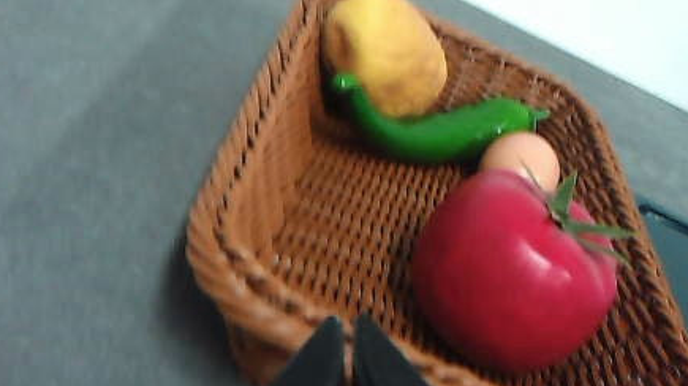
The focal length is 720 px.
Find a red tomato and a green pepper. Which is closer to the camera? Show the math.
Red tomato: pixel (511, 290), depth ≈ 25.7 cm
Green pepper: pixel (454, 135), depth ≈ 39.4 cm
Compare the depths: 25.7 < 39.4
Closer: red tomato
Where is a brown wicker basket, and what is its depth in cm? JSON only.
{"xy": [307, 222], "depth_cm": 32.2}
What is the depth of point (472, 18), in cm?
69.9
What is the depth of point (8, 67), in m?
0.33
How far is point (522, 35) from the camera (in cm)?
73.0
